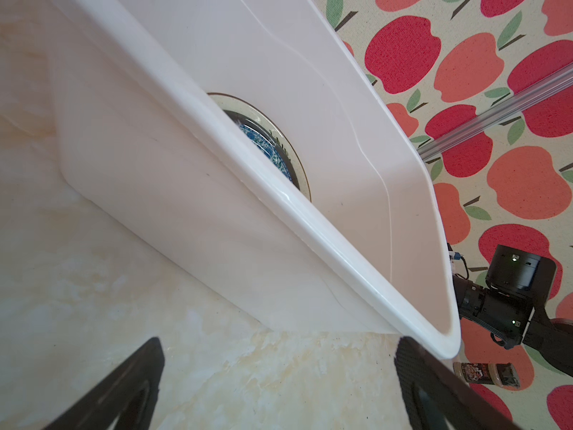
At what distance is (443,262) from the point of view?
21.8 centimetres

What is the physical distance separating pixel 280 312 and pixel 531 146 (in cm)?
80.2

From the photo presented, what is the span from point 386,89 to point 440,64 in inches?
4.68

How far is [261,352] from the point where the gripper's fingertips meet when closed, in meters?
0.19

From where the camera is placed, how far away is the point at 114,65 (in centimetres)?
9.5

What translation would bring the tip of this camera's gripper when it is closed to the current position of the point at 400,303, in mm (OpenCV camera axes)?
(67, -1, 44)

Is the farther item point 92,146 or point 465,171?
point 465,171

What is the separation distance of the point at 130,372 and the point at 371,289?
108mm

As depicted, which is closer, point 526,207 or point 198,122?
point 198,122

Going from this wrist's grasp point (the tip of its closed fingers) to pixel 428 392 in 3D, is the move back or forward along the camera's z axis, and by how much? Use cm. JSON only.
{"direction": "back", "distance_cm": 1.8}

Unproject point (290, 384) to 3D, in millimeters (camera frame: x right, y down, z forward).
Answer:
(4, 178, 273)

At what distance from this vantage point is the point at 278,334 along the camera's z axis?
0.28 meters

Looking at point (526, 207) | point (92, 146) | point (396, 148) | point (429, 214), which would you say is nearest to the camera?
point (92, 146)

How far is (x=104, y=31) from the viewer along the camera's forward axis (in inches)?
3.03

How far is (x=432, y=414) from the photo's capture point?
81mm

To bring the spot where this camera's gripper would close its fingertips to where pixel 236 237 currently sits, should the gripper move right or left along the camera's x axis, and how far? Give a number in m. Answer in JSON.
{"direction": "left", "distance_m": 0.030}

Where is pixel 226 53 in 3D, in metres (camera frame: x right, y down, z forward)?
(-0.070, -0.175, 0.274)

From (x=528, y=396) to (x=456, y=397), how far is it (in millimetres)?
784

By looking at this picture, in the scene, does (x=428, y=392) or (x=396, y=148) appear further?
(x=396, y=148)

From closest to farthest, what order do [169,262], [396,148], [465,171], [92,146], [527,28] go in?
1. [92,146]
2. [169,262]
3. [396,148]
4. [527,28]
5. [465,171]

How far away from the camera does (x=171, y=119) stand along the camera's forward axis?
0.10 metres

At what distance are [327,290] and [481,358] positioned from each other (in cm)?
73.1

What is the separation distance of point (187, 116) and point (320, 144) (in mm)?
263

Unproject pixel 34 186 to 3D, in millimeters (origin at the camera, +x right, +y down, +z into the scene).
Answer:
(-198, -21, 183)

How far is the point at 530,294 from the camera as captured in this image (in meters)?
0.34

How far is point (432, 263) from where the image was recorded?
22.3cm

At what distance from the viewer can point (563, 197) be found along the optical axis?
1.887 feet
